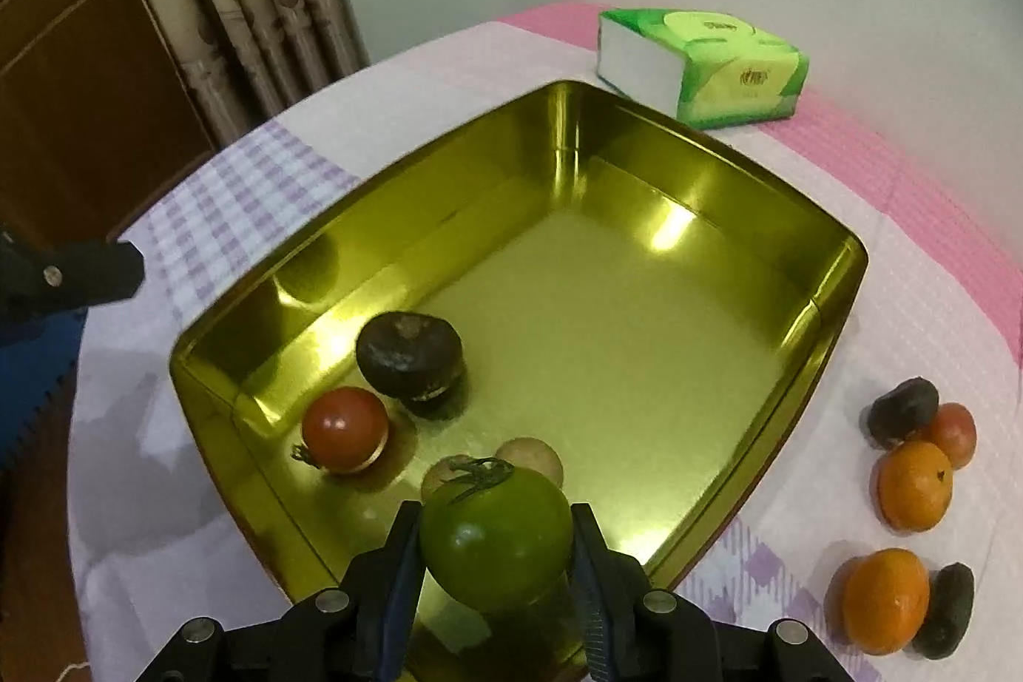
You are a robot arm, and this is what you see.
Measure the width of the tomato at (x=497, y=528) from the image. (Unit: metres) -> 0.034 m wide.
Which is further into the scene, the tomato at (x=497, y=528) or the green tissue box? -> The green tissue box is further.
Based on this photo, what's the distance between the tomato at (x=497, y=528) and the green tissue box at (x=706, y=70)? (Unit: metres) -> I'd say 0.277 m.
